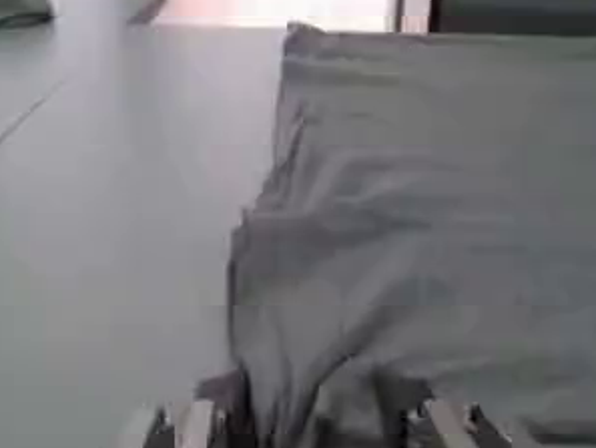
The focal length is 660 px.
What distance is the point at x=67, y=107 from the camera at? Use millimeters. 453 mm
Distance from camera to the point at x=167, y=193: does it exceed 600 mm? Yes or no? No
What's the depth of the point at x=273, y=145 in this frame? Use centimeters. 40.2 cm
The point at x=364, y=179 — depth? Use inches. 14.5 in
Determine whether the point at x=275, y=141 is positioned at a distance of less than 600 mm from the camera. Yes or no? Yes
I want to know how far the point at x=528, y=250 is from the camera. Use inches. 12.1 in
